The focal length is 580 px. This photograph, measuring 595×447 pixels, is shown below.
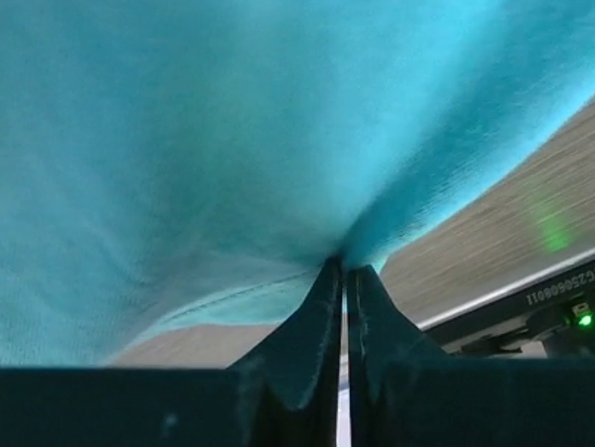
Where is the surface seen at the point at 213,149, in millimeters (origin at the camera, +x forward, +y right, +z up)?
(106, -15, 14)

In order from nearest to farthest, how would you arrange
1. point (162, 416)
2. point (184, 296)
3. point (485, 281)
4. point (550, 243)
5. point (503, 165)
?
point (162, 416) < point (503, 165) < point (184, 296) < point (550, 243) < point (485, 281)

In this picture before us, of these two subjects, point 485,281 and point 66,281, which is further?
point 485,281

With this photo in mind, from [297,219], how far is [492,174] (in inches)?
1.72

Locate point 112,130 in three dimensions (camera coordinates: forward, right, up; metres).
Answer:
(0.100, -0.031, 0.016)

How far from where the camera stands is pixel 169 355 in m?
0.22

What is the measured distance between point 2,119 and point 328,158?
0.182 ft

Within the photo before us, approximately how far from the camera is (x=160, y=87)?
0.303 feet

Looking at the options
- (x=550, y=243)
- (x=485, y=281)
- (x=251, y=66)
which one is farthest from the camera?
(x=485, y=281)

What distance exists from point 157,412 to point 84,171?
8.2 centimetres

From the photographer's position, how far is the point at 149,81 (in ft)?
0.30

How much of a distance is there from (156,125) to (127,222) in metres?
0.03

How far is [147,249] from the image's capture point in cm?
12.7

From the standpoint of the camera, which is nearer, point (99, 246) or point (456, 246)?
point (99, 246)

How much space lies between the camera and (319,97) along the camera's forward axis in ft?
0.32

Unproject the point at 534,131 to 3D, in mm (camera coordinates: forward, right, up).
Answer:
(109, 47, 18)

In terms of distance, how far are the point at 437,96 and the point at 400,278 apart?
9.1 cm

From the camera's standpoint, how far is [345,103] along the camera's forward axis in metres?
0.10

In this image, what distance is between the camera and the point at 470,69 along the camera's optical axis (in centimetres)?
9.7

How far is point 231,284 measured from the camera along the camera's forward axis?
0.15 meters

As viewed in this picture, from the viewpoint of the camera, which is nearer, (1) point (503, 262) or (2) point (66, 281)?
(2) point (66, 281)

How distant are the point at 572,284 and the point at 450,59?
15.9cm

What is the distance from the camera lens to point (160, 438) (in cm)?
3.3
